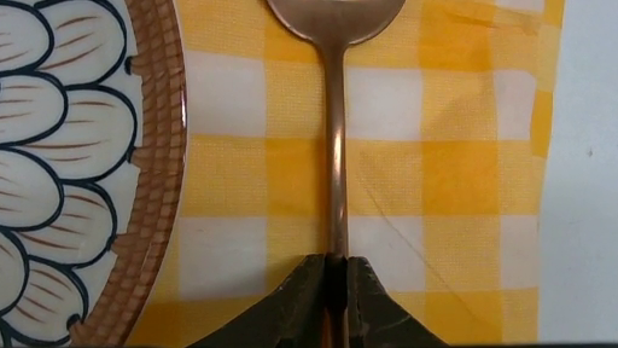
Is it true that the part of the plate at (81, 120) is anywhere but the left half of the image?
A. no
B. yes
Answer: A
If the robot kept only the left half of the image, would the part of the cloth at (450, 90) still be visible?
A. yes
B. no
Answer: B
